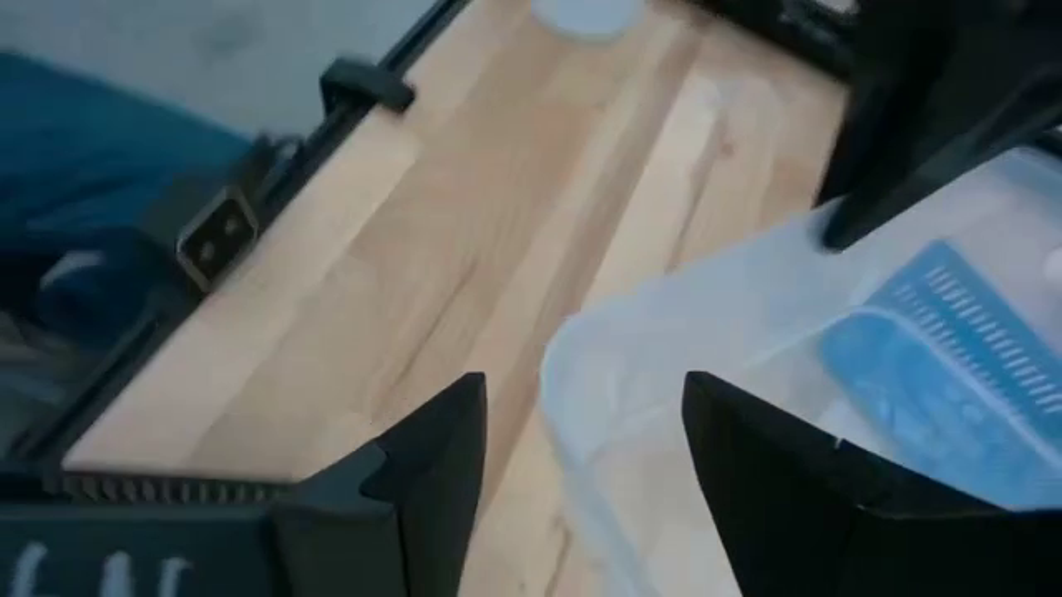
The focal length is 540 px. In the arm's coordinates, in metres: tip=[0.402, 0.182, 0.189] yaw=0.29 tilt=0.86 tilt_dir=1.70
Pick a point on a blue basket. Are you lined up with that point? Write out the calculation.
Blue basket: at (938, 359)
Spot straight below the gripper: (485, 506)
Gap right in the picture ≈ 0.297 m
Gap up in the picture ≈ 0.098 m
Picture right, in the arm's axes = (cos(yaw), sin(yaw)) = (cos(0.29), sin(0.29)) = (0.958, 0.286)
Picture up, in the arm's axes = (-sin(yaw), cos(yaw)) = (-0.286, 0.958)
Move = gap right × picture right + gap up × picture up = 0.297 × (0.958, 0.286) + 0.098 × (-0.286, 0.958) = (0.256, 0.179) m
New position = tip + move = (0.402, 0.182) + (0.256, 0.179) = (0.658, 0.361) m
Length of the move = √(0.256² + 0.179²) = 0.312 m
Lined up (within 0.02 m)? 0.312 ≥ 0.02, so no
